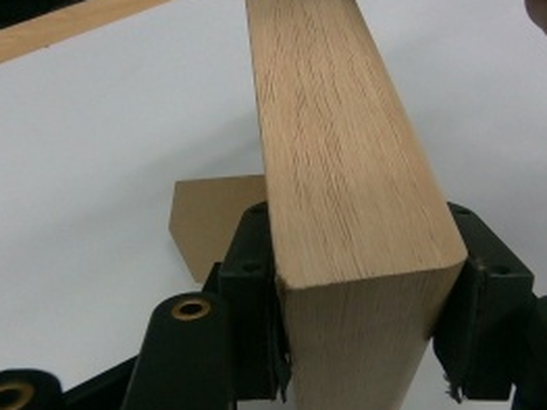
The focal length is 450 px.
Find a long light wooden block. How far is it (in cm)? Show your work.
Location: (371, 252)
Edges: (271, 222), (444, 202)
Apparent size = sqrt((444 - 271)^2 + (222 - 202)^2) = 174 px
True size: about 2.6 cm
Depth = focal length * true size / apparent size = 450 * 2.6 / 174 = 6.7 cm
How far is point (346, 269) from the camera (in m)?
0.061
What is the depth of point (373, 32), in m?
0.334
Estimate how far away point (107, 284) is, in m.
0.202
